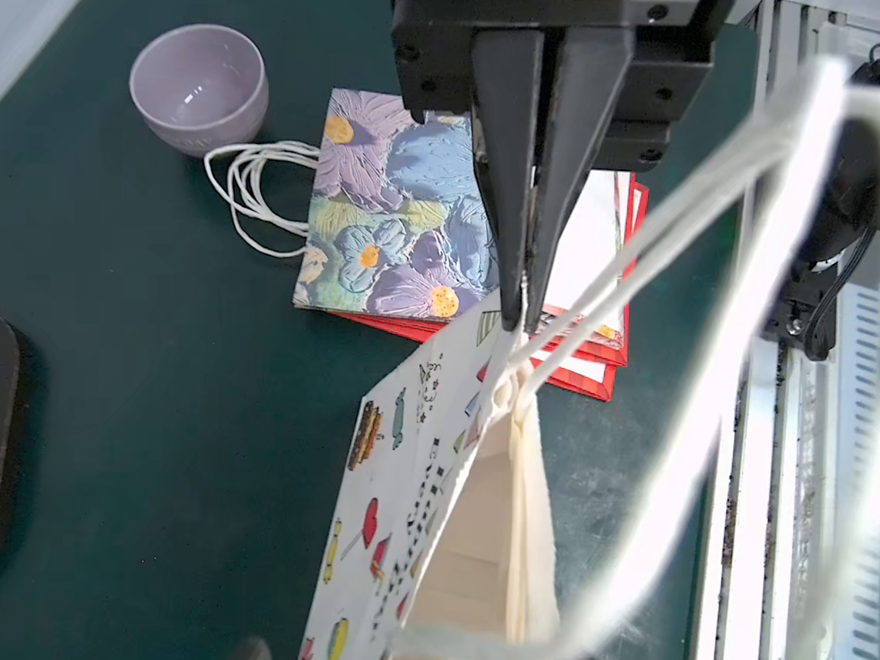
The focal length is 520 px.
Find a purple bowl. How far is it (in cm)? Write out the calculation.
Position in the image: (196, 82)
Edges: (138, 109), (263, 67)
Apparent size = √((263 − 138)² + (109 − 67)²) = 132 px
True size ≈ 11.3 cm
Depth = focal length × true size / apparent size = 520 × 11.3 / 132 = 44.5 cm
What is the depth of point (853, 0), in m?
0.565
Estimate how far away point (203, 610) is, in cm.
35.9
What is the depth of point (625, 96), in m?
0.165
